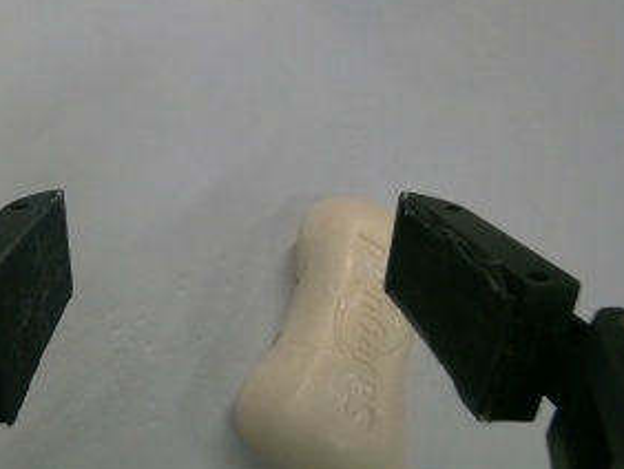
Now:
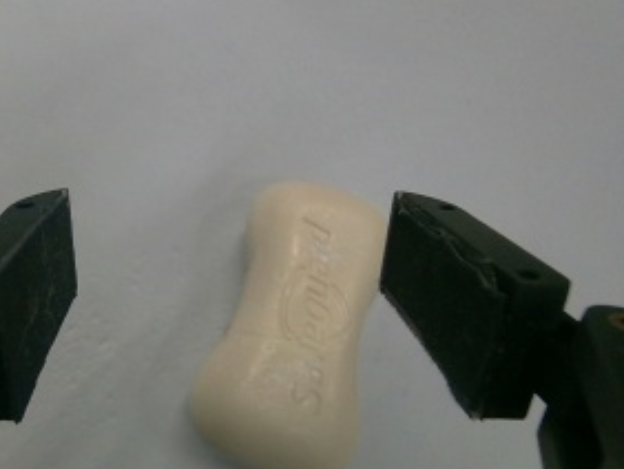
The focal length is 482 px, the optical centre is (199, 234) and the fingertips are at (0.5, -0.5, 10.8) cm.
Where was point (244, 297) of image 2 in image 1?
[295, 308]
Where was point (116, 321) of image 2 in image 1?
[161, 325]
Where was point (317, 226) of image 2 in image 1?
[372, 243]
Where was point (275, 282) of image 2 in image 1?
[329, 294]
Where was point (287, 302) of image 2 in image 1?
[341, 315]
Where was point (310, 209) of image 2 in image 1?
[365, 225]
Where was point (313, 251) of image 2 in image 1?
[368, 266]
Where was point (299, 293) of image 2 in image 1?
[354, 307]
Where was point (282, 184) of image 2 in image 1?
[332, 201]
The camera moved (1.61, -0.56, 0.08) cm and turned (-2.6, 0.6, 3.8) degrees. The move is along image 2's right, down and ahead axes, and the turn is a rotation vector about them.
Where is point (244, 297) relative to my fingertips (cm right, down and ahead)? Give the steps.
Match in image 1: (295, 308)
Lens distortion: small
With the camera's turn undone = (295, 308) rotated by (2.6, -0.6, -3.8) degrees = (293, 279)
Disparity in x = 293 - 244 = 49 px
Pixels from centre = 293 - 199 = 94 px
Depth = (focal length * move right - pixels from centre * move ahead) / disparity = (482 * 1.61 - 94 * 0.08) / 49 = (776.02 - 7.52) / 49 = 768.5 / 49 = 15.7 cm
Right of the camera = (x - centre x) * depth / focal length = (244 - 199) * 15.7 / 482 = 1.5 cm
Down from the camera = (y - centre y) * depth / focal length = (297 - 234) * 15.7 / 482 = 2.1 cm
Offset = (right, down, depth) - fingertips = (1.5, 2.1, 15.7) - (0.5, -0.5, 10.8) = (1.0, 2.6, 4.9) cm
Between the fingers? no
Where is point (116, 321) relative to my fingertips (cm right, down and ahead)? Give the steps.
Match in image 1: (161, 325)
Lens distortion: small
With the camera's turn undone = (161, 325) rotated by (2.6, -0.6, -3.8) degrees = (162, 305)
Disparity in x = 162 - 116 = 46 px
Pixels from centre = 162 - 199 = -37 px
Depth = (focal length * move right - pixels from centre * move ahead) / disparity = (482 * 1.61 - (-37) * 0.08) / 46 = (776.02 - (-2.96)) / 46 = 778.98 / 46 = 16.9 cm
Right of the camera = (x - centre x) * depth / focal length = (116 - 199) * 16.9 / 482 = -2.9 cm
Down from the camera = (y - centre y) * depth / focal length = (321 - 234) * 16.9 / 482 = 3.1 cm
Offset = (right, down, depth) - fingertips = (-2.9, 3.1, 16.9) - (0.5, -0.5, 10.8) = (-3.4, 3.6, 6.1) cm
Between the fingers? no
